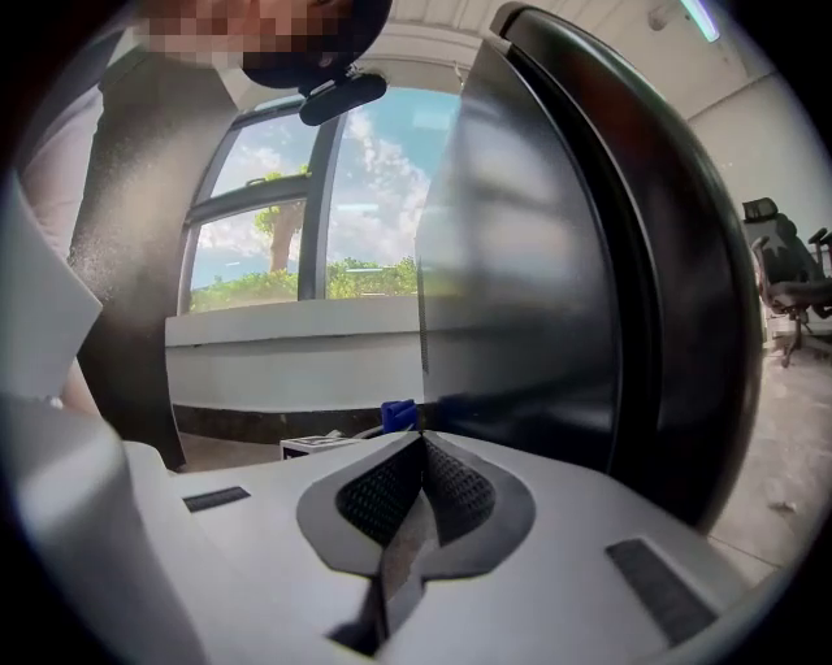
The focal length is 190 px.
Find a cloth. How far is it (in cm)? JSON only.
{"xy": [398, 413], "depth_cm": 29.6}
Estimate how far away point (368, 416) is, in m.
0.485
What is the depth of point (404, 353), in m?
0.518
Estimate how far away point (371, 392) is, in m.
0.500
